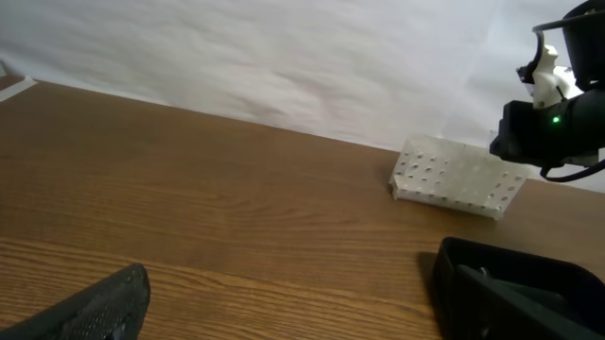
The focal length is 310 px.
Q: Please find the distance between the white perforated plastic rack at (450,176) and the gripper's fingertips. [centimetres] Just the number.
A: 43.4
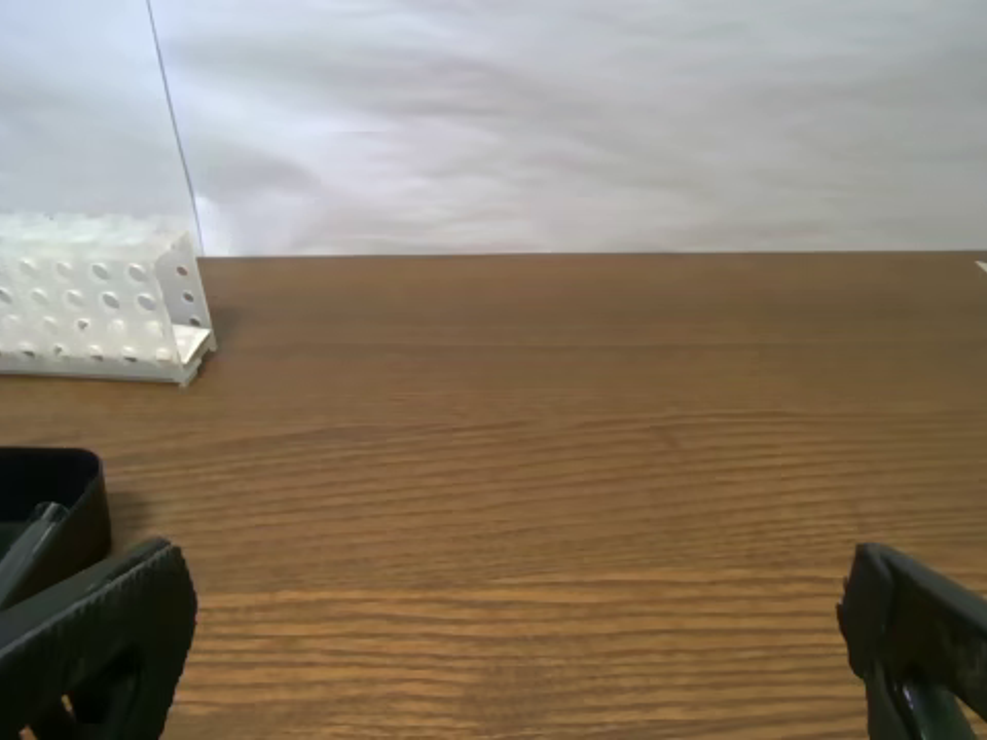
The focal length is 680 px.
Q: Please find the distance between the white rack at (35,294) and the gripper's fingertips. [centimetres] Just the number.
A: 43.6
